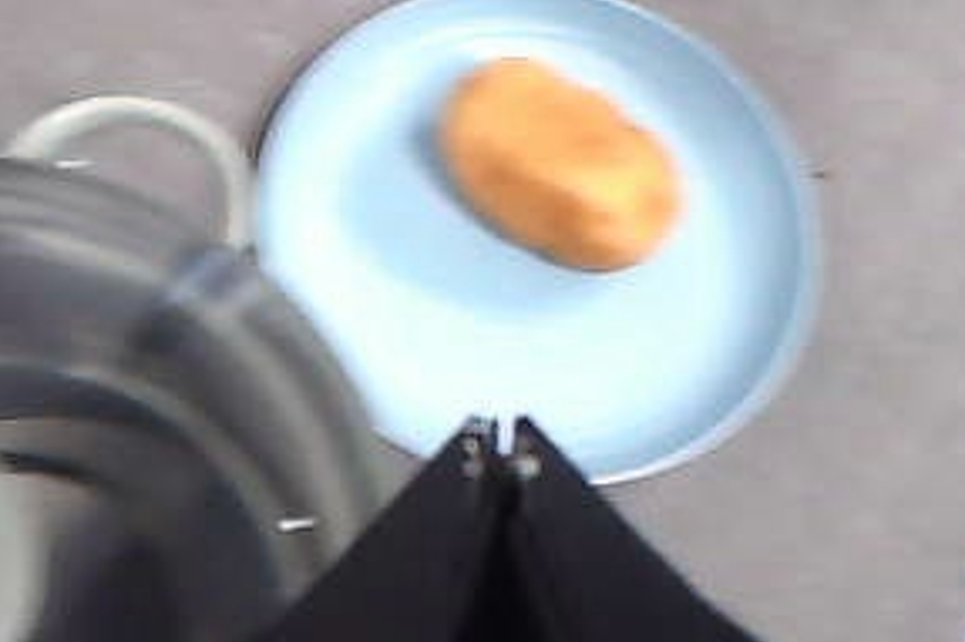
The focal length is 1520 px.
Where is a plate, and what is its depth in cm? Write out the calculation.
Location: (643, 361)
Opposite edges: (260, 231), (815, 231)
Size in the image = 815 - 260 = 555 px
Physical size ≈ 20.5 cm
Distance from the camera = focal length * physical size / size in the image = 1520 * 20.5 / 555 = 56.1 cm
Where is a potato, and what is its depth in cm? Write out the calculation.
Location: (546, 156)
Opposite edges: (444, 110), (673, 224)
Size in the image = sqrt((673 - 444)^2 + (224 - 110)^2) = 256 px
Physical size ≈ 9.1 cm
Distance from the camera = focal length * physical size / size in the image = 1520 * 9.1 / 256 = 54.0 cm
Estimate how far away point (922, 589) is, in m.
0.530
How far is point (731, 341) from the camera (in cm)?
55.8
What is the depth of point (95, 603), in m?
0.422
